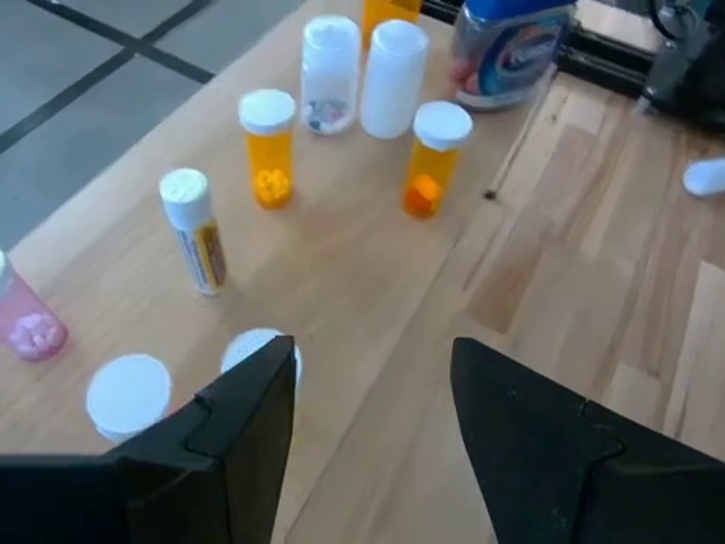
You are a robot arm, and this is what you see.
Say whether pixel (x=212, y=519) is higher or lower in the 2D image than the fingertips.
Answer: Pixel (x=212, y=519) is lower in the 2D image.
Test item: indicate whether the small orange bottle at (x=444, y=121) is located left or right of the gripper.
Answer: Right, judging by the image.
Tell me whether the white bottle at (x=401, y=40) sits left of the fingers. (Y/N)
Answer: N
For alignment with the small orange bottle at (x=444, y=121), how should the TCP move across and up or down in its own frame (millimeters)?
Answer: It's 40 millimeters to the right and 45 millimeters up in the gripper's frame.
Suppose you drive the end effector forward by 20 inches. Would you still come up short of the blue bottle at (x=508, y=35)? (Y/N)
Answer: N
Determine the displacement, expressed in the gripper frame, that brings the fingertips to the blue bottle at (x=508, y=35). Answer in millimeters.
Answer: The TCP reaches the blue bottle at (x=508, y=35) after a tool-frame translation of 86 millimeters to the right, 90 millimeters up and 212 millimeters forward.
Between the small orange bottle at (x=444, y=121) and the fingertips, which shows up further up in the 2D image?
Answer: In the 2D image, the small orange bottle at (x=444, y=121) appears further up.
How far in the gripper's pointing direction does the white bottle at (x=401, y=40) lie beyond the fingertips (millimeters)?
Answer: 200 millimeters along the approach axis.
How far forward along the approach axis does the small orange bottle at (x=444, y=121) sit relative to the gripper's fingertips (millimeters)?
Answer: 145 millimeters from the fingertips.
